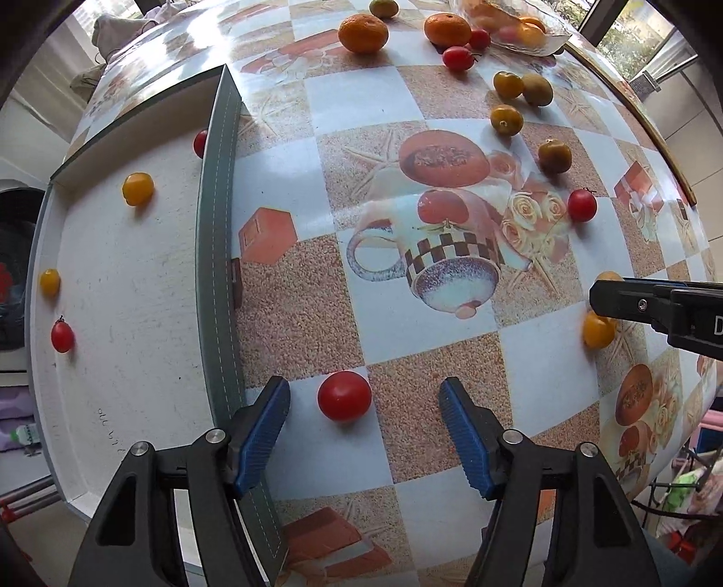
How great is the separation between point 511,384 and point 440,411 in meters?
0.039

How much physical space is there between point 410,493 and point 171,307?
0.502ft

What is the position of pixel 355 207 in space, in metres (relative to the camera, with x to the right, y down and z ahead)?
(-0.004, -0.049, 0.129)

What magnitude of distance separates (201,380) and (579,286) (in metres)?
0.208

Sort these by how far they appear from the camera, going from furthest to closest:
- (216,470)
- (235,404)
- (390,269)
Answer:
1. (390,269)
2. (235,404)
3. (216,470)

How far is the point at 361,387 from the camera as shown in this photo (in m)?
0.106

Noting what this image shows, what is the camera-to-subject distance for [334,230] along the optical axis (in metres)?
0.128

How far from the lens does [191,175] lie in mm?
129

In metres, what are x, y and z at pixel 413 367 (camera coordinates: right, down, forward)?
(0.022, 0.026, 0.121)

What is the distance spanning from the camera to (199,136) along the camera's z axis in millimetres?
116

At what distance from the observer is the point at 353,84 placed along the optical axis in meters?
0.139

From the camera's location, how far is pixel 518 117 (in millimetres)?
117

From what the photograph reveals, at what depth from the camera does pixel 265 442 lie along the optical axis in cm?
8.4

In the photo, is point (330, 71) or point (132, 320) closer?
point (132, 320)

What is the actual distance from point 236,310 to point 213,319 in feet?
0.089

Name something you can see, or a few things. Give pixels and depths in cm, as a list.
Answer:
- red cherry tomato (345,396): 10.2 cm
- tray (217,253): 10.9 cm
- table (452,343): 12.2 cm

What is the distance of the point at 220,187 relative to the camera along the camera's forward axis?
11.3 centimetres

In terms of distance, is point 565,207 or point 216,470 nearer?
point 216,470
